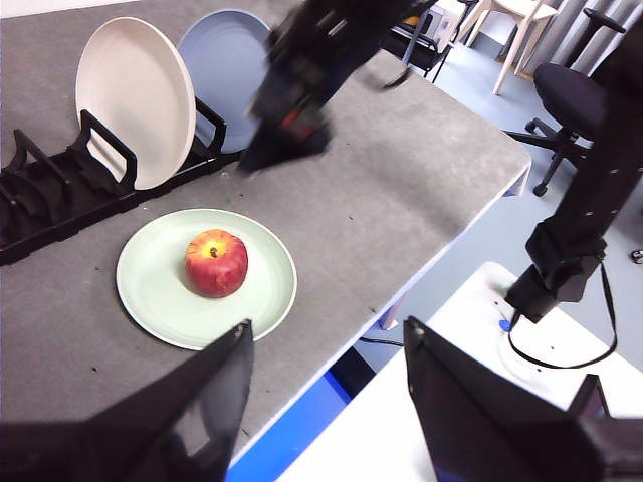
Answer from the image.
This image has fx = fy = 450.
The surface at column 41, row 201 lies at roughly 52.9 centimeters from the camera.
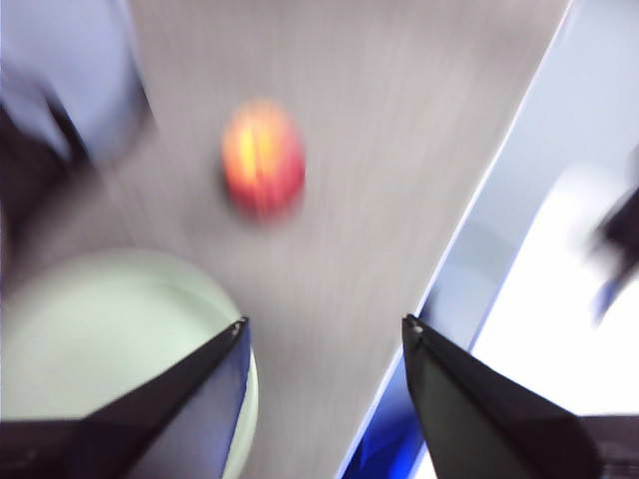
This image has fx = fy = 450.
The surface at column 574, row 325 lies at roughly 38.0 centimeters from the camera.
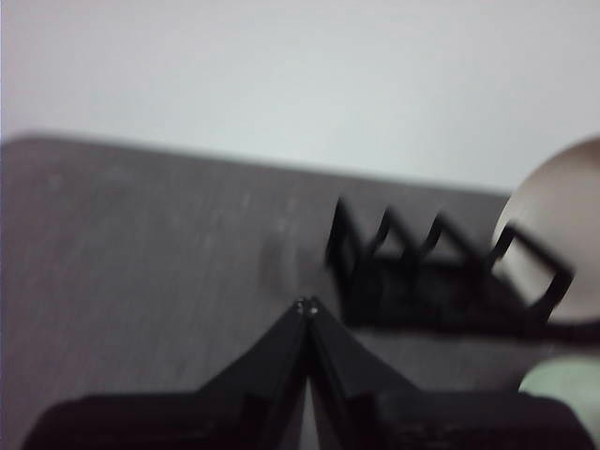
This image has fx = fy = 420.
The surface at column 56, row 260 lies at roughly 39.0 centimeters from the camera.
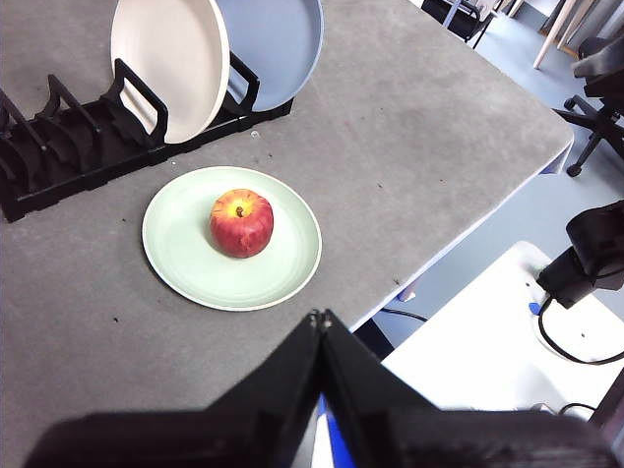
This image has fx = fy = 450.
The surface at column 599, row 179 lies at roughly 214.2 centimeters from the camera.
